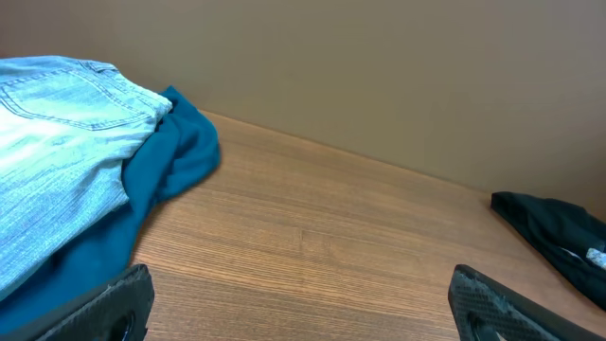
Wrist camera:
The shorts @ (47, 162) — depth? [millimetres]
268
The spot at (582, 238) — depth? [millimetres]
519
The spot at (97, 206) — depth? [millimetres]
264
